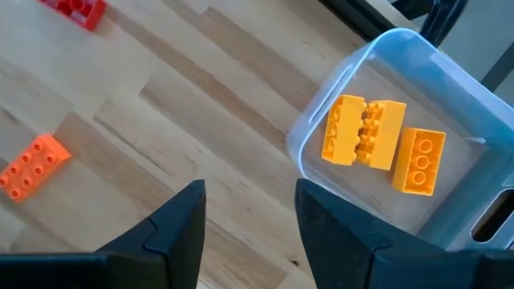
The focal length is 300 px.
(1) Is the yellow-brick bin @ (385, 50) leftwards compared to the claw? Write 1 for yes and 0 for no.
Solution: 0
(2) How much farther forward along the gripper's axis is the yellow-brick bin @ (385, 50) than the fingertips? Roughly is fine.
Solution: The yellow-brick bin @ (385, 50): 19 centimeters.
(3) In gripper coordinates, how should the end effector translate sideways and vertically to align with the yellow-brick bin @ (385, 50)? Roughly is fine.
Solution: You'd move 14 centimeters right and 4 centimeters up.
